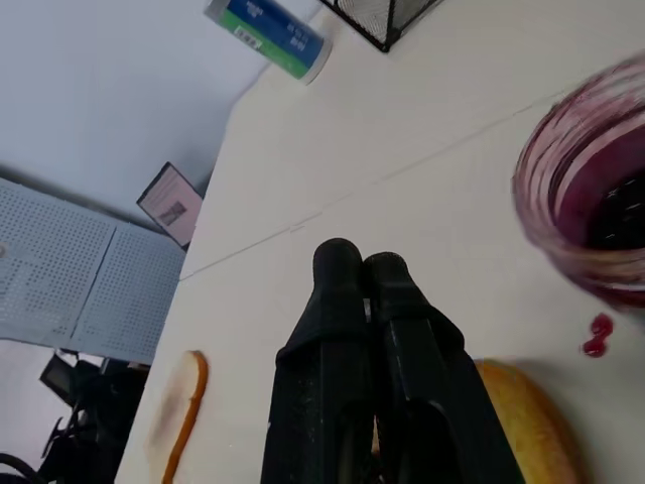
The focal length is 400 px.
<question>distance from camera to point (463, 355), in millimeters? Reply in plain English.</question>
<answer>Point (463, 355) is at a depth of 69 mm.</answer>
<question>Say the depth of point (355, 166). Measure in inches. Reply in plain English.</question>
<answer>Measured from the camera, point (355, 166) is 13.3 in away.</answer>
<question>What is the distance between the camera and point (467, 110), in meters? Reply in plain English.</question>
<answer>The distance between the lens and point (467, 110) is 0.251 m.</answer>
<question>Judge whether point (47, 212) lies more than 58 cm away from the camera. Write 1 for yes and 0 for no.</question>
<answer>1</answer>
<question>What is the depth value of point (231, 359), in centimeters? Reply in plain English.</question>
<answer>Point (231, 359) appears at a camera distance of 39.3 cm.</answer>
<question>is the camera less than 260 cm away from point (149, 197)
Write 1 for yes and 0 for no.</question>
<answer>1</answer>
